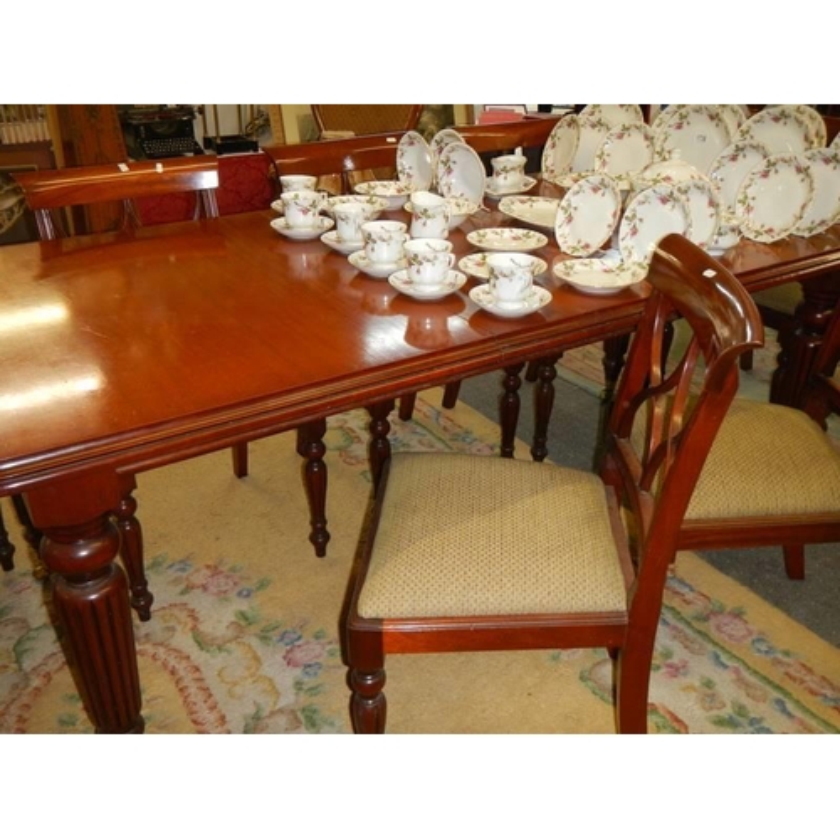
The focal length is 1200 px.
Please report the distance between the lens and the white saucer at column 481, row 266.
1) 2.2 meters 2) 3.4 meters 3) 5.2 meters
1) 2.2 meters
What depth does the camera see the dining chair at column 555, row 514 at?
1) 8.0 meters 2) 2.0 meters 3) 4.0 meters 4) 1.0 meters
2) 2.0 meters
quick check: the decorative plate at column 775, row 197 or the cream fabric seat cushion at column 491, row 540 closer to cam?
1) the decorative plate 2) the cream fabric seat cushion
2) the cream fabric seat cushion
